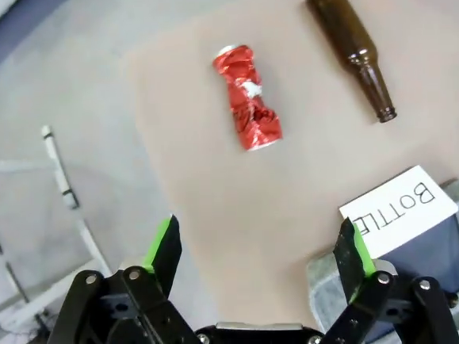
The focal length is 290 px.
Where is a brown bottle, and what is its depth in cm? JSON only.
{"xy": [353, 47], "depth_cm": 31.3}
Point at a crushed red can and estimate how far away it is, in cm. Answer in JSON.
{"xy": [257, 122], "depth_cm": 33.4}
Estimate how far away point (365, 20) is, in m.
0.35
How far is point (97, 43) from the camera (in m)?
1.35
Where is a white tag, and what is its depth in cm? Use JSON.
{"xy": [405, 207], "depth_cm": 30.9}
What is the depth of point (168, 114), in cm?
40.0
